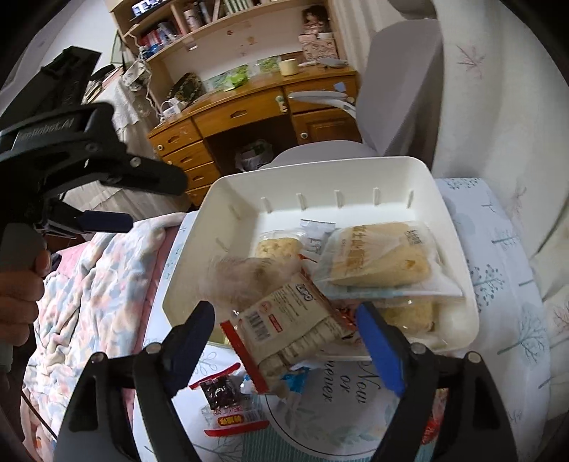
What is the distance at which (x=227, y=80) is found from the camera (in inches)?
36.16

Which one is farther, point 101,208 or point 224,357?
point 101,208

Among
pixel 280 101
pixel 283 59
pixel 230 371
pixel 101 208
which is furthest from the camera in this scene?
pixel 101 208

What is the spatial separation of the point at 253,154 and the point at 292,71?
692mm

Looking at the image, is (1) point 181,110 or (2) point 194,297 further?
(1) point 181,110

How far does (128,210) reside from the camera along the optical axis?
131.2cm

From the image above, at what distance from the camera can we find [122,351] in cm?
40.8

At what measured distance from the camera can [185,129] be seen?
3.215 feet

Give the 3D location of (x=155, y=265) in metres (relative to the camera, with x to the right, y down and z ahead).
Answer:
(-0.389, 0.062, 0.569)

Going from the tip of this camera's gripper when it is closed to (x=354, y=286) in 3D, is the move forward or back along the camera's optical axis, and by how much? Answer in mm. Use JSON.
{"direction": "forward", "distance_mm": 56}

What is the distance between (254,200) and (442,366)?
0.34 m

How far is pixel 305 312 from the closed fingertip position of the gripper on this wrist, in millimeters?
31

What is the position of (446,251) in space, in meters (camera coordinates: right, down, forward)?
(0.173, 0.007, 0.188)

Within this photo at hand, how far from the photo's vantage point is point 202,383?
0.21 metres

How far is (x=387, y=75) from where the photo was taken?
1.236 feet

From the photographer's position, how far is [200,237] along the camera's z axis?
0.940 ft

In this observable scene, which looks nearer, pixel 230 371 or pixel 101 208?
pixel 230 371

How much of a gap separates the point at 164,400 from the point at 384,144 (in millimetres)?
539

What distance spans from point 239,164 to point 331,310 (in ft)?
4.65

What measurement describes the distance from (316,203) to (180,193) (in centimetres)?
25.9

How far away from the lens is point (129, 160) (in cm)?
7.6

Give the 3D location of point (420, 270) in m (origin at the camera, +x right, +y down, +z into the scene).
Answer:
(0.125, 0.023, 0.172)

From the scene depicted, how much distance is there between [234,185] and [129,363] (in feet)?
1.02

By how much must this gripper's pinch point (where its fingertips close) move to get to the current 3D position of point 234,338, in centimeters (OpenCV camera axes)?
(-4.2, 3.9, 3.2)

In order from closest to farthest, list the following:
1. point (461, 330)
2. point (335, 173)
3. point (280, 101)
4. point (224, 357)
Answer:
point (461, 330) < point (224, 357) < point (335, 173) < point (280, 101)

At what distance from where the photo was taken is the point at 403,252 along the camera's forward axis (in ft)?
0.61

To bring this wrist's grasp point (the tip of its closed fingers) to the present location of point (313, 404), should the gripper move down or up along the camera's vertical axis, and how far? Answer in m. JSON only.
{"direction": "down", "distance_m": 0.142}
